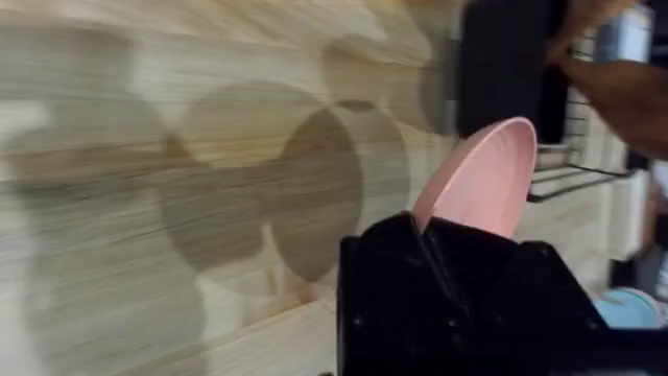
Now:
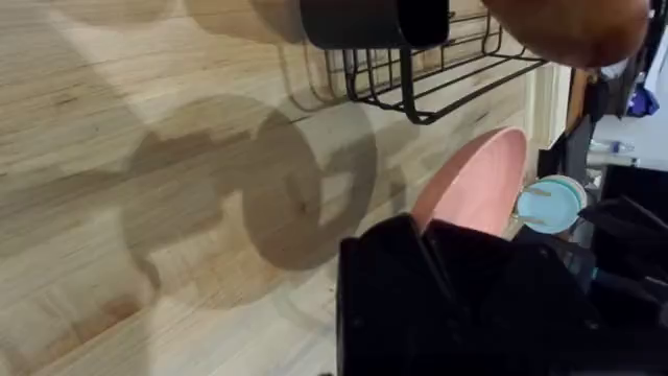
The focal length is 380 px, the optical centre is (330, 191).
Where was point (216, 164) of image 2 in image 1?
[380, 207]
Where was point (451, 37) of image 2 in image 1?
[540, 147]
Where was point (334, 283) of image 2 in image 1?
hidden
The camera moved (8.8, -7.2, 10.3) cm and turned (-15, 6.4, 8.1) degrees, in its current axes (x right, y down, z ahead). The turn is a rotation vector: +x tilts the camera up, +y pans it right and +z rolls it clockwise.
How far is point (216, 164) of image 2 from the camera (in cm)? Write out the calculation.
In image 1: (380, 207)
Lens distortion: small
Without the rotation = (380, 207) rotated by (15, -6.4, -8.1) degrees = (333, 102)
Disparity in x = 333 - 216 = 117 px
Pixels from centre = 333 - 330 = 3 px
Depth = (focal length * move right - pixels from centre * move ahead) / disparity = (380 * 8.8 - 3 * 10.3) / 117 = (3344 - 30.9) / 117 = 3313.1 / 117 = 28.3 cm
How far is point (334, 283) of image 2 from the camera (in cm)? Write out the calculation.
In image 1: hidden, so can't triangulate
Depth ~ 42.6 cm
